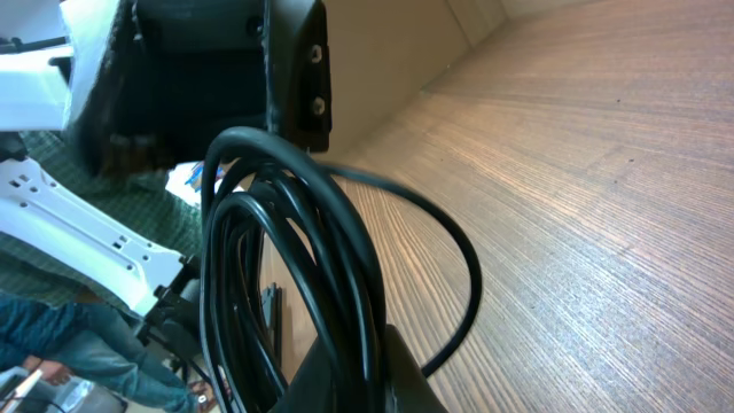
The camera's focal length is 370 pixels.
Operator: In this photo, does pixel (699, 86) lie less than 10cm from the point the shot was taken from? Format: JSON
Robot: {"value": false}
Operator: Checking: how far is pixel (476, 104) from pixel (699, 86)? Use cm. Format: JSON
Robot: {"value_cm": 32.8}
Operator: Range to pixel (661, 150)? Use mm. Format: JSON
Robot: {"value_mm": 332}
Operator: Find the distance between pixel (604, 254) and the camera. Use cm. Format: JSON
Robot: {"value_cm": 29.5}
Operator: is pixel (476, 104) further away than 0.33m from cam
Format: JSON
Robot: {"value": true}
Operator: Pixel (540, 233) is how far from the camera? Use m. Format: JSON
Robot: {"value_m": 0.354}
